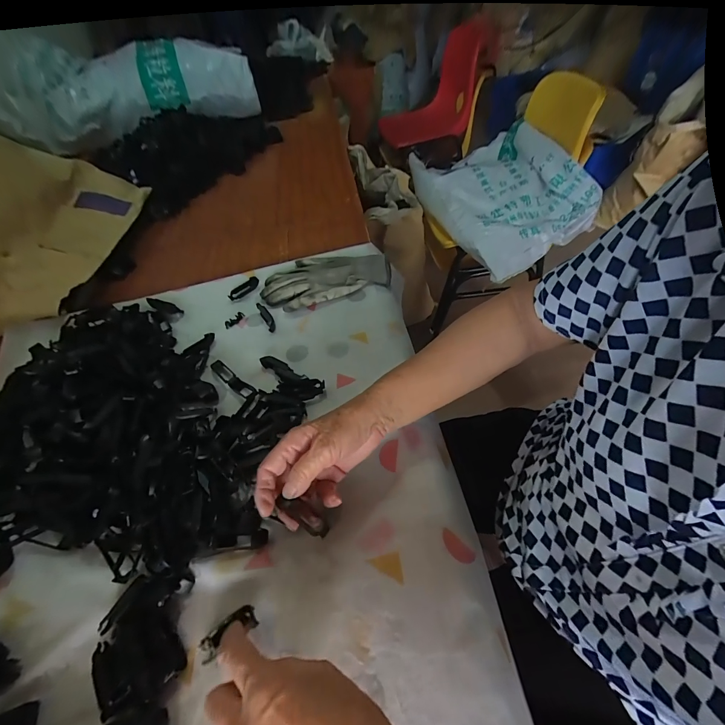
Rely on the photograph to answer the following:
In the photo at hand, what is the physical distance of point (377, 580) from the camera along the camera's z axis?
32.0cm

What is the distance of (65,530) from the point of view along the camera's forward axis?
1.211ft

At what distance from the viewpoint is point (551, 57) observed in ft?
6.440

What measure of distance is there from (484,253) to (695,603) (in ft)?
2.438

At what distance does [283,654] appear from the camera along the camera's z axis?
298 millimetres

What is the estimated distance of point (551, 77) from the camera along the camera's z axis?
824mm

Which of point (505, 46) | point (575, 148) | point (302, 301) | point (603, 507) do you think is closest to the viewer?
point (603, 507)

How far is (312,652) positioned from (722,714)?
0.886ft

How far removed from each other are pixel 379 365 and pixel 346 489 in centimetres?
18.6

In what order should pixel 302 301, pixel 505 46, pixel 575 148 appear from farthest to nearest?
1. pixel 505 46
2. pixel 575 148
3. pixel 302 301

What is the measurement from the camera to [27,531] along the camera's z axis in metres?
0.362

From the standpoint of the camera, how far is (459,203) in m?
0.938

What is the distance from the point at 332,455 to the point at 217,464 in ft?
0.510

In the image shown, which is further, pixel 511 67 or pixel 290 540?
pixel 511 67

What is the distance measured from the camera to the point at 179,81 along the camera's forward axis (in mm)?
1043

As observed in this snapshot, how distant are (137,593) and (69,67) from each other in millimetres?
1494

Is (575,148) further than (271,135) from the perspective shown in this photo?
No

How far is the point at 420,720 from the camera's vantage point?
26.6cm

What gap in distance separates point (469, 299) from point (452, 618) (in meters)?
0.910

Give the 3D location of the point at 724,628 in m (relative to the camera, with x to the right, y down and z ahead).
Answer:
(0.214, 0.157, 0.207)

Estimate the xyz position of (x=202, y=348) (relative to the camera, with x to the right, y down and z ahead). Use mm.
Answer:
(-234, -20, 512)

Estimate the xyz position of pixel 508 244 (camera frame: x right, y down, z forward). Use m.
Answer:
(0.340, -0.275, 0.815)

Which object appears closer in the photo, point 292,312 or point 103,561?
point 103,561
